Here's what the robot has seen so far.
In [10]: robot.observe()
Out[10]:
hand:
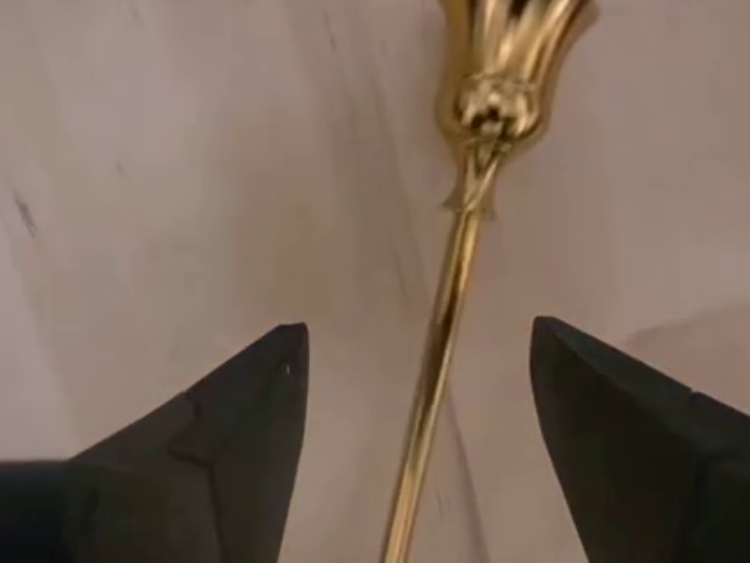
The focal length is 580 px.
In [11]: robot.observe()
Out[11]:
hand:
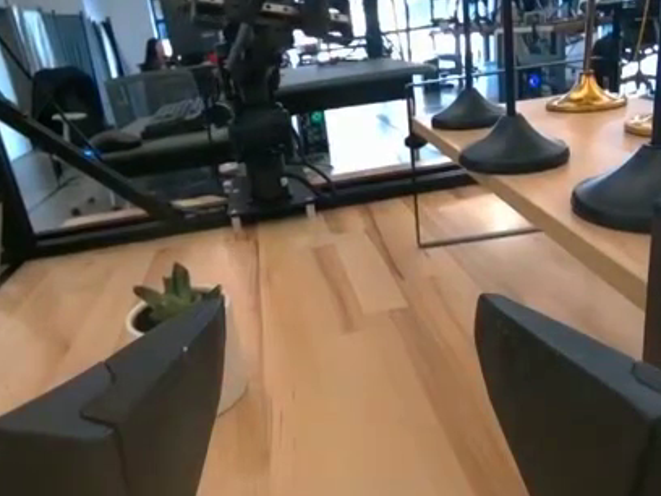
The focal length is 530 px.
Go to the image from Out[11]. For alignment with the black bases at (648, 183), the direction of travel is right.
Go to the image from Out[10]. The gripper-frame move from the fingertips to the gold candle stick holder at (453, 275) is 0 inches right, 0 inches up and 1 inch forward.
